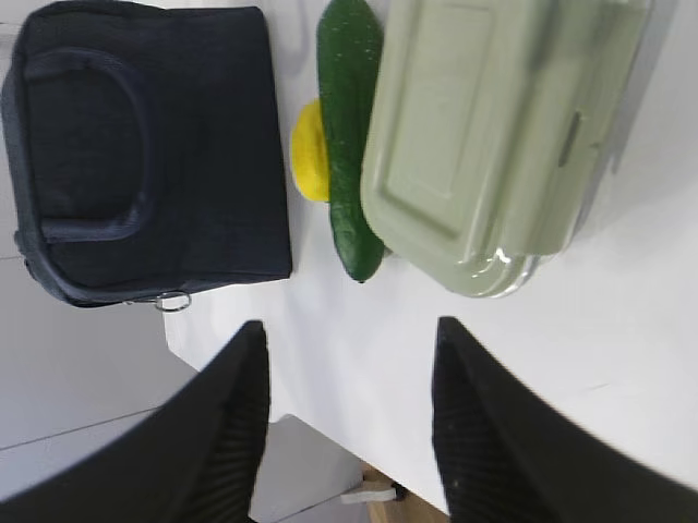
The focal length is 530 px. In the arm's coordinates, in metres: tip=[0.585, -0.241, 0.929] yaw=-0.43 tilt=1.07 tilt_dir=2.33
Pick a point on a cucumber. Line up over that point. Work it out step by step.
Cucumber: at (350, 32)
Spot straight below the gripper: (690, 287)
Offset right in the picture ≈ -0.178 m
Offset up in the picture ≈ 0.132 m
Picture right, in the arm's axes = (cos(yaw), sin(yaw)) = (cos(-0.43), sin(-0.43)) = (0.909, -0.417)
Picture up, in the arm's axes = (-sin(yaw), cos(yaw)) = (0.417, 0.909)
Move = offset right × picture right + offset up × picture up = -0.178 × (0.909, -0.417) + 0.132 × (0.417, 0.909) = (-0.107, 0.194) m
Target = tip + move = (0.585, -0.241) + (-0.107, 0.194) = (0.478, -0.047) m
Length of the move = √((-0.107)² + 0.194²) = 0.222 m
Lined up before the move (within 0.02 m)? 0.222 ≥ 0.02, so no
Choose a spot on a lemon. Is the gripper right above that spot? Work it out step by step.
Lemon: at (309, 146)
Spot straight below the gripper: (690, 287)
Offset right in the picture ≈ -0.209 m
Offset up in the picture ≈ 0.066 m
Picture right, in the arm's axes = (cos(yaw), sin(yaw)) = (cos(-0.43), sin(-0.43)) = (0.909, -0.417)
Picture up, in the arm's axes = (-sin(yaw), cos(yaw)) = (0.417, 0.909)
Move = offset right × picture right + offset up × picture up = -0.209 × (0.909, -0.417) + 0.066 × (0.417, 0.909) = (-0.162, 0.147) m
Target = tip + move = (0.585, -0.241) + (-0.162, 0.147) = (0.423, -0.094) m
Length of the move = √((-0.162)² + 0.147²) = 0.219 m
Lined up (within 0.02 m)? 0.219 ≥ 0.02, so no
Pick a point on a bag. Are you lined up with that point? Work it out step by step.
Bag: at (142, 119)
Spot straight below the gripper: (690, 287)
Offset right in the picture ≈ -0.263 m
Offset up in the picture ≈ 0.083 m
Picture right, in the arm's axes = (cos(yaw), sin(yaw)) = (cos(-0.43), sin(-0.43)) = (0.909, -0.417)
Picture up, in the arm's axes = (-sin(yaw), cos(yaw)) = (0.417, 0.909)
Move = offset right × picture right + offset up × picture up = -0.263 × (0.909, -0.417) + 0.083 × (0.417, 0.909) = (-0.204, 0.185) m
Target = tip + move = (0.585, -0.241) + (-0.204, 0.185) = (0.381, -0.056) m
Length of the move = √((-0.204)² + 0.185²) = 0.275 m
Lined up (within 0.02 m)? 0.275 ≥ 0.02, so no
